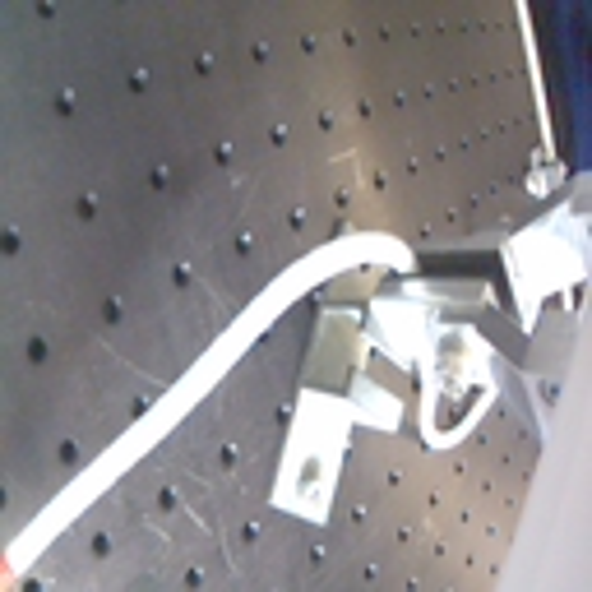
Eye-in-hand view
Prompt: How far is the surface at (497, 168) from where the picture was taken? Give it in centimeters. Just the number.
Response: 28.0

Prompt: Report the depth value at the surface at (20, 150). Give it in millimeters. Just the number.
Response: 125

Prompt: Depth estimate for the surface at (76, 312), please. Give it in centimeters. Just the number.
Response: 13.5

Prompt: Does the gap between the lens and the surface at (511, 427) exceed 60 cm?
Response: nope

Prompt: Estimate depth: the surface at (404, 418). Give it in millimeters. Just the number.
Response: 223

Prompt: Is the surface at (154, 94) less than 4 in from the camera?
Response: nope

